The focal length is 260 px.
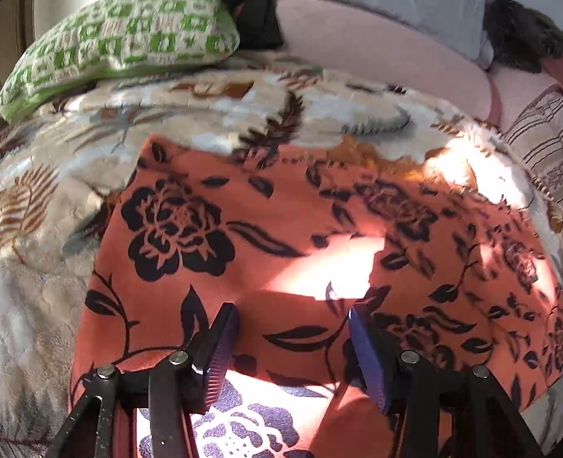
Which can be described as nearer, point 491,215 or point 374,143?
point 491,215

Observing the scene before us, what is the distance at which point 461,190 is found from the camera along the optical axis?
269 millimetres

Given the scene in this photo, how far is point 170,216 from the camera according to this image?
0.148 m

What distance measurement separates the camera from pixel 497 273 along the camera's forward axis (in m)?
0.170

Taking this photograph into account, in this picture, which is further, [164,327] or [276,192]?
[276,192]

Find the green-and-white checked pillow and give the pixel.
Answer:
(127, 37)

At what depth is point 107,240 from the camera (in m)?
0.132

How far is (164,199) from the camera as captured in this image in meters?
0.156

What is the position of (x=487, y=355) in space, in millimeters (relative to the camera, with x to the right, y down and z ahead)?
(140, 84, 114)

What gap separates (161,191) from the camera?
6.27 inches

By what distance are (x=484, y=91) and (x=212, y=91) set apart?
0.719 meters

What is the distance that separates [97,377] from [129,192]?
12.7 cm

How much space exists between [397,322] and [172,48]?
46.6cm

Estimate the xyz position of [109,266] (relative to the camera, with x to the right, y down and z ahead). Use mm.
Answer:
(-100, 20, 122)

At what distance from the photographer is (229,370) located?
0.104 m

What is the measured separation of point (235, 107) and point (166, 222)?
22.4cm

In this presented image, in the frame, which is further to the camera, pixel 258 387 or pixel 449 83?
pixel 449 83

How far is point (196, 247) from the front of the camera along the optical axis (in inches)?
5.47
